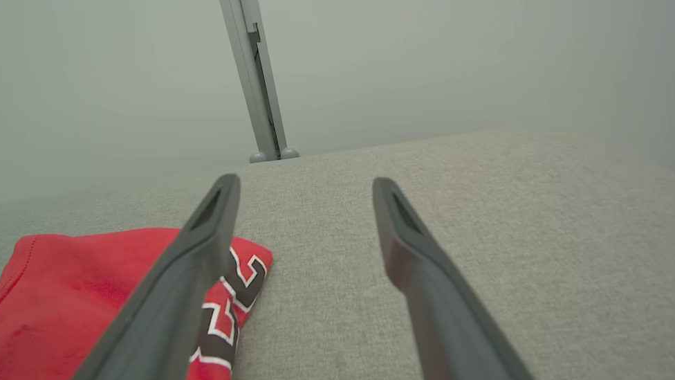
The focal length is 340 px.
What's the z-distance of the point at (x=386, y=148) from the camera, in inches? Roughly 16.6 in from the viewpoint.
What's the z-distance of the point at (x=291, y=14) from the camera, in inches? Roughly 22.7 in from the viewpoint.
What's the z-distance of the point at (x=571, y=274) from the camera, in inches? Roughly 9.0 in from the viewpoint.
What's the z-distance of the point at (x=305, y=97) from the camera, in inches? Roughly 26.0 in from the viewpoint.
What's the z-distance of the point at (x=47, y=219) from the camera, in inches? Roughly 14.2 in from the viewpoint.
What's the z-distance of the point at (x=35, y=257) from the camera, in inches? Roughly 9.1 in from the viewpoint.
